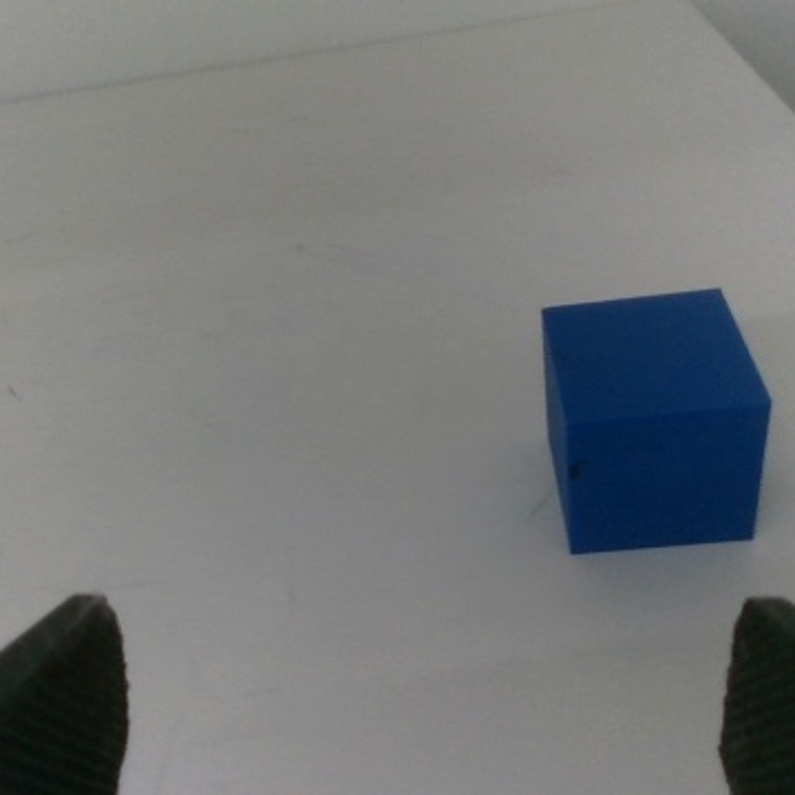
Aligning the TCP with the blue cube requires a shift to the right.
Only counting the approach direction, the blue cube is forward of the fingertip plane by 131 mm.
